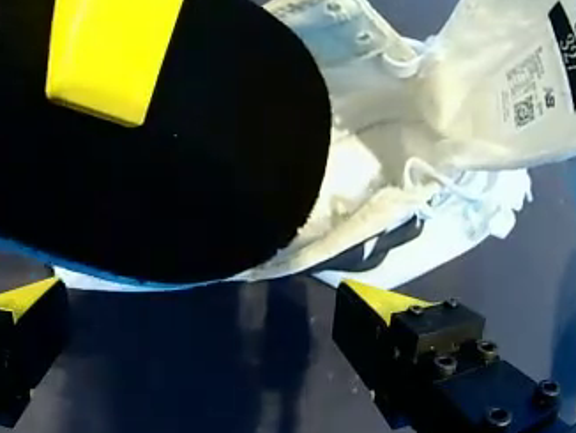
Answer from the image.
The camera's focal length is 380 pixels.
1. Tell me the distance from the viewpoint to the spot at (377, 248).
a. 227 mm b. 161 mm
b
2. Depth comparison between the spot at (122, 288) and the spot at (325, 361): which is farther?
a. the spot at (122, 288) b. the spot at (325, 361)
b
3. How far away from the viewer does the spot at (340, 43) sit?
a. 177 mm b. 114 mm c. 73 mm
b
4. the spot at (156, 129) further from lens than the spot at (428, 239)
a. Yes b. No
b
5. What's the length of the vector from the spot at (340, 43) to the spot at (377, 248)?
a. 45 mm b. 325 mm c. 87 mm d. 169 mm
c
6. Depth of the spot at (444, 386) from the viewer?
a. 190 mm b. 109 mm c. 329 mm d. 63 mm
d
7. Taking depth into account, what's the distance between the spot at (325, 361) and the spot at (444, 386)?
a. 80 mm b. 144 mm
b
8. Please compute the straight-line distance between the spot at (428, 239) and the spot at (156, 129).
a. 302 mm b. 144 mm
b
